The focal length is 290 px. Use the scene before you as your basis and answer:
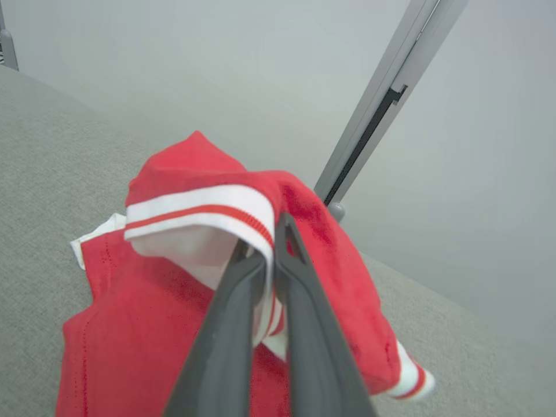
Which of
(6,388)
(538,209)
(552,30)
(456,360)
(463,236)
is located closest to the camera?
(6,388)

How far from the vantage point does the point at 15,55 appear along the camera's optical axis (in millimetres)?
794

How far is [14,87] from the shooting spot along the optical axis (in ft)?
1.198

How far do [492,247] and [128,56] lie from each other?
0.880 m

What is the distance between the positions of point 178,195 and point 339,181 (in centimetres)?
52.3

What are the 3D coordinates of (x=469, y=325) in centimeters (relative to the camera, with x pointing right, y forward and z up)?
(21.6, 31.8, -13.2)

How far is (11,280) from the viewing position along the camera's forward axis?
0.182m

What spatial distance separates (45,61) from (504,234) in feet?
3.901

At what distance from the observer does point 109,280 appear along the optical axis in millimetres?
194

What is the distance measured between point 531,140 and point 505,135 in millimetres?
38

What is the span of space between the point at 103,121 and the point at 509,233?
704 millimetres

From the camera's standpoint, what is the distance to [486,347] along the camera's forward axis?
0.295 m

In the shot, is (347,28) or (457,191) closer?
(347,28)

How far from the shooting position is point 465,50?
0.418m

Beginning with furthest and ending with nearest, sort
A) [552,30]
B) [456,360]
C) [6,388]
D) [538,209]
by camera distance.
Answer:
[538,209] > [552,30] > [456,360] > [6,388]

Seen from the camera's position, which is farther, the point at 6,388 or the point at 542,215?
the point at 542,215

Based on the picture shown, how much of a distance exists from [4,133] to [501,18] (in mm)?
646

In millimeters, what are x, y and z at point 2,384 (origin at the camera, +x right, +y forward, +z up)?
(-150, 143, -96)

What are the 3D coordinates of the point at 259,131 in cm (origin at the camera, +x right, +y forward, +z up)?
(-4.1, 61.2, 16.8)

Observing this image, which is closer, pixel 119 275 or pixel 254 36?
pixel 119 275

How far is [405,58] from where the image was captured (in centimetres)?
45.9

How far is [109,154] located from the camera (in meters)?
0.322

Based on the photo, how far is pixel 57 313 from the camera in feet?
0.585
